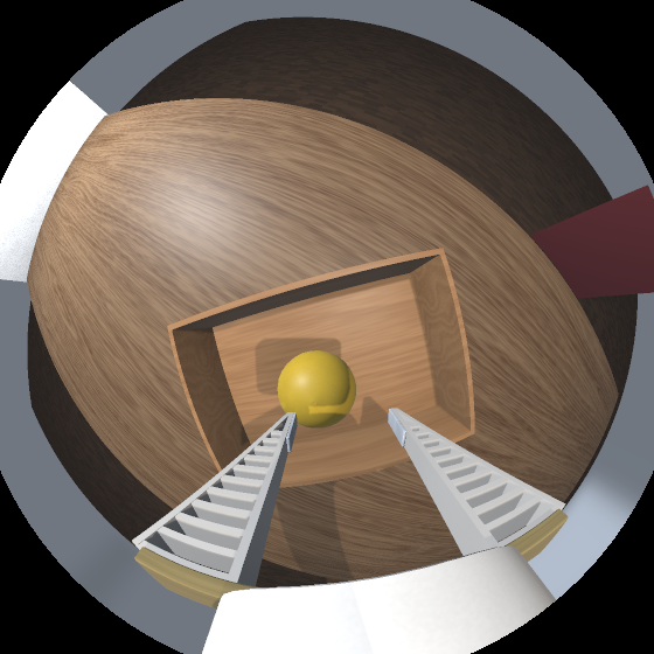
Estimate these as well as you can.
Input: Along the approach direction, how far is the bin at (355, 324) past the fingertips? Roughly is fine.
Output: approximately 8 cm
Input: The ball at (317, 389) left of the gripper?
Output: yes
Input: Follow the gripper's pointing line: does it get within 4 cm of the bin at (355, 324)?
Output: no
